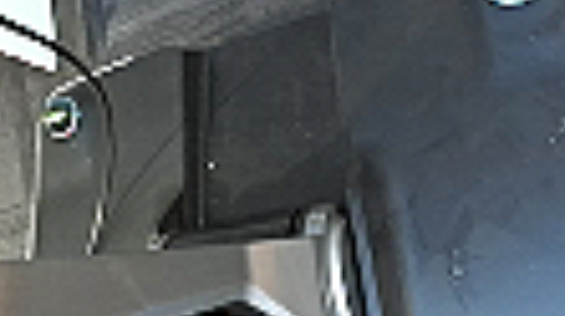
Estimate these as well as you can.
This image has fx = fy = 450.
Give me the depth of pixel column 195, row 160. Around 51.8 cm.
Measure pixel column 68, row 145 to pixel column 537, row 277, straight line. Approximately 54.1 cm.
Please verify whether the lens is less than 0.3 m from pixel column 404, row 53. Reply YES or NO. NO
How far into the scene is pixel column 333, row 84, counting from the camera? The depth is 49.2 cm.
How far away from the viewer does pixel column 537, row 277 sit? Pixel column 537, row 277 sits about 34.2 cm away.
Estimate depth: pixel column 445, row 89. It's about 40.9 cm away.
